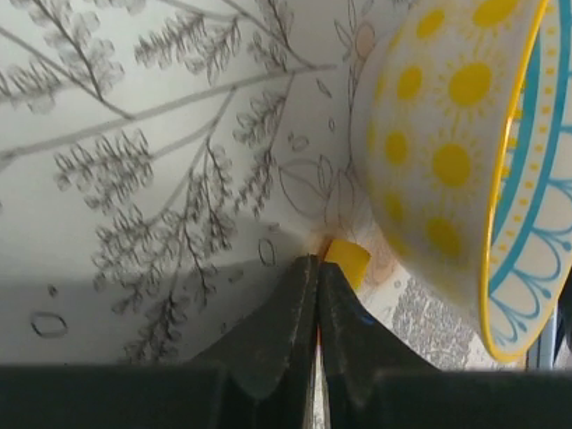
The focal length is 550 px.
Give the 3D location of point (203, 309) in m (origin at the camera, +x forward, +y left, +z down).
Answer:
(0.124, 0.018, 0.021)

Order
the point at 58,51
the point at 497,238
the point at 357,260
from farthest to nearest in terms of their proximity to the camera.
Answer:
the point at 497,238
the point at 357,260
the point at 58,51

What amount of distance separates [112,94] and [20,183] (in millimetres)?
21

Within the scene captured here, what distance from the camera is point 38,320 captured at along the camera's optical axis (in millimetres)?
93

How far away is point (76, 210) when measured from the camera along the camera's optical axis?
94 mm

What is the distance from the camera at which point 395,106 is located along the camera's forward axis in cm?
12.1

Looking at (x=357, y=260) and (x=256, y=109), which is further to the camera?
(x=357, y=260)

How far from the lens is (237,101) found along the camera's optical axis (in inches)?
4.62

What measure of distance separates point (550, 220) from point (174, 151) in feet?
0.459

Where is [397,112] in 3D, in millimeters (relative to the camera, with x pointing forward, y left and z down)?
(120, -25, -23)

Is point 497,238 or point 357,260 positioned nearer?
point 357,260

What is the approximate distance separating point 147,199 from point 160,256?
13mm

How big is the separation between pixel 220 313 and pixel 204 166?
0.036 metres

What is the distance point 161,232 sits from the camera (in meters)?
0.110

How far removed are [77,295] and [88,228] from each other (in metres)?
0.012

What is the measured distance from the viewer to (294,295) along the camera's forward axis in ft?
0.370

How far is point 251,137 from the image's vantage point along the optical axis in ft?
0.406

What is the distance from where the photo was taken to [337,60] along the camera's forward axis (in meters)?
0.143

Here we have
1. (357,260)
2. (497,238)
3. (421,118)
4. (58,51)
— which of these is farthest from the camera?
(497,238)

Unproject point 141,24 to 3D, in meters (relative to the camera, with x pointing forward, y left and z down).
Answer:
(0.095, 0.025, -0.033)

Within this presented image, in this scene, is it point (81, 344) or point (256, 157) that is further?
point (256, 157)

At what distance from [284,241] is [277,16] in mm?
55

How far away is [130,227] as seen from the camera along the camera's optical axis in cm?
10.3
